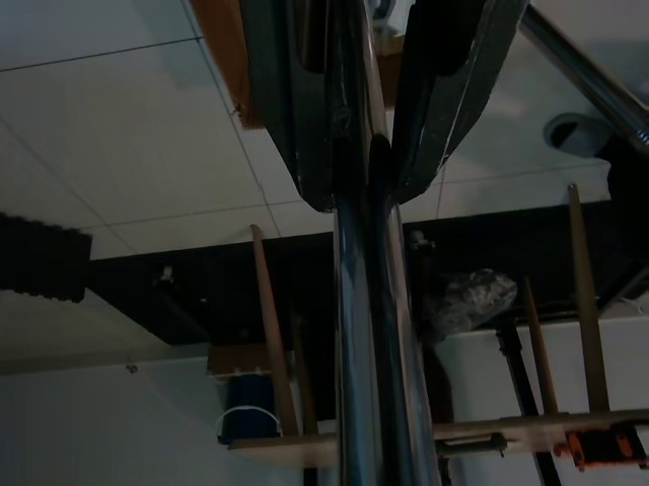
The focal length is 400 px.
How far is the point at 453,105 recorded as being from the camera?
0.234 feet

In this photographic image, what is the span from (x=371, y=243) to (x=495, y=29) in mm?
43

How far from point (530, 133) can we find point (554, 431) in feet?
2.48

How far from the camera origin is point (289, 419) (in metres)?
1.08

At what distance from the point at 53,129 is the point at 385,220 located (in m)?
1.14

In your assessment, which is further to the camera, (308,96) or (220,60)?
(220,60)

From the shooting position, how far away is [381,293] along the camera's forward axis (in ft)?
0.26

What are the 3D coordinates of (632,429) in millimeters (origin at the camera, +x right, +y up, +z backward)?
(706, -424, -926)

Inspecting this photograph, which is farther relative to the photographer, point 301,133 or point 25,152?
point 25,152

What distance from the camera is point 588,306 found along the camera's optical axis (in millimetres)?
1078

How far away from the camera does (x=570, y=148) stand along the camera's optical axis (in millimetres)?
1024

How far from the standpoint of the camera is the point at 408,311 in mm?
81

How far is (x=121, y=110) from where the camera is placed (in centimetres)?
93.4

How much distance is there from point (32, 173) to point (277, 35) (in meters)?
1.30

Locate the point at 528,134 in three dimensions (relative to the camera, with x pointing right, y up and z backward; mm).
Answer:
(525, 292, -1044)

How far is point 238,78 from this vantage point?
753mm

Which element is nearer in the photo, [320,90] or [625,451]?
[320,90]

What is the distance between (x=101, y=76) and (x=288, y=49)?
99.2cm

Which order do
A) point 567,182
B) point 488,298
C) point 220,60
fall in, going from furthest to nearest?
1. point 488,298
2. point 567,182
3. point 220,60

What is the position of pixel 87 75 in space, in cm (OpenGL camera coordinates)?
(-51.2, 36.7, -86.2)

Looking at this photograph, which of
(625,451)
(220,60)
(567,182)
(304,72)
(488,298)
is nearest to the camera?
(304,72)

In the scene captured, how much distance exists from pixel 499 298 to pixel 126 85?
4.712ft

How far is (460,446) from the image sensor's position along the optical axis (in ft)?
3.16
